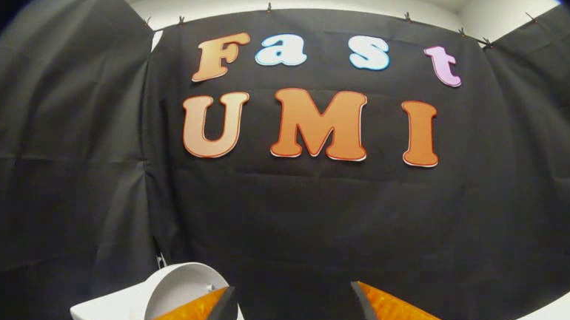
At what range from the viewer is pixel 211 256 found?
1.17 metres

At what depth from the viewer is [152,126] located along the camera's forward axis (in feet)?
4.37

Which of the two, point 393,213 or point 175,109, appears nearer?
point 393,213

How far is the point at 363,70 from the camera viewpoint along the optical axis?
3.758ft

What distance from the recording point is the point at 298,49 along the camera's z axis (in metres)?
1.24

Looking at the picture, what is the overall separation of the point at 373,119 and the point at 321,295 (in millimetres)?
1039

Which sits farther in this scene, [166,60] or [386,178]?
[166,60]

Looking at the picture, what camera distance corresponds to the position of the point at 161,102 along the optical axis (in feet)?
4.51

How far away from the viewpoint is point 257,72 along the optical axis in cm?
125.3

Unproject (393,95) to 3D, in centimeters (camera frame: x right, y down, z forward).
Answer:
(54.5, -39.4, 109.3)

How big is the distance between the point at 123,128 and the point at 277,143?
94.3cm

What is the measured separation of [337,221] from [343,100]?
0.67 meters

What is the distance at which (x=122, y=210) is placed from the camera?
41.11 inches

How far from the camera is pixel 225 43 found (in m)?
1.36

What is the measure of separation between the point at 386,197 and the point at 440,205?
29.0 cm

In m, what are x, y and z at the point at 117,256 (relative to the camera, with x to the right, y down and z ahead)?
(-0.906, 0.542, 0.923)

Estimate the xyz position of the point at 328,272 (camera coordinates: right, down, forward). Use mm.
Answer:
(206, 615, 1011)

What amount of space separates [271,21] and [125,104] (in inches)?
43.69

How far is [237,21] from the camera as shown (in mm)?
1389

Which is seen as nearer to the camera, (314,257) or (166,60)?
(314,257)

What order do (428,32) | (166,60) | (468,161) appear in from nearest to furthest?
(468,161), (428,32), (166,60)

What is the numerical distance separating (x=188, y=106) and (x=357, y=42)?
42.50 inches

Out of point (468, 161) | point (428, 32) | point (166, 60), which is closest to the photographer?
point (468, 161)
